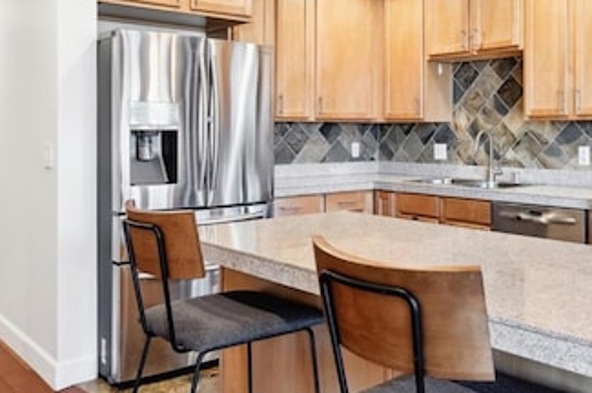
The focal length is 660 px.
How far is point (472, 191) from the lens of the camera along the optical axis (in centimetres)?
395

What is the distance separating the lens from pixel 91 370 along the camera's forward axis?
3.56m

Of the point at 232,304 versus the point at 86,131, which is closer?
the point at 232,304

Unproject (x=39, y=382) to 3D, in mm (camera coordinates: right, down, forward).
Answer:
(-1265, 923, 3584)

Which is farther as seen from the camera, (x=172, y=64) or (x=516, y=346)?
(x=172, y=64)

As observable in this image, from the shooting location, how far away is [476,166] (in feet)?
15.4

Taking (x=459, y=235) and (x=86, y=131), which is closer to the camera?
(x=459, y=235)

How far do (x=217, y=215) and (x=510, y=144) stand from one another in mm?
2118

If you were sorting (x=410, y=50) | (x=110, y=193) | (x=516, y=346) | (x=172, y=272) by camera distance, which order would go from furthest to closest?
(x=410, y=50), (x=110, y=193), (x=172, y=272), (x=516, y=346)

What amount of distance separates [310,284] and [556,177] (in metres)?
3.04

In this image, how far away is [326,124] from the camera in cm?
517

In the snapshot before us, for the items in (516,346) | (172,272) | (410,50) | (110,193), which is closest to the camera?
(516,346)

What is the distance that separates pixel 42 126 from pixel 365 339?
2.86 m

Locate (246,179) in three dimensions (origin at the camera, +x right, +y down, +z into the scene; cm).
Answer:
(-26, -10, 377)

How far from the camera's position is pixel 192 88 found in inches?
140

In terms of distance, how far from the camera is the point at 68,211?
344 cm

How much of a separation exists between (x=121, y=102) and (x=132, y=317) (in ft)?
3.48

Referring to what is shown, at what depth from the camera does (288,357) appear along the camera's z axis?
7.00 feet

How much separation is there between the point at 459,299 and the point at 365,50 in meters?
4.13

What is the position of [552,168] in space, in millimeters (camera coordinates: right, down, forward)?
(1689, -183, 4201)

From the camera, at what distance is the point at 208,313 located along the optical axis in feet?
6.61

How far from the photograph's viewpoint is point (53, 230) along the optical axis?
137 inches

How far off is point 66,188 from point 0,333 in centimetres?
142
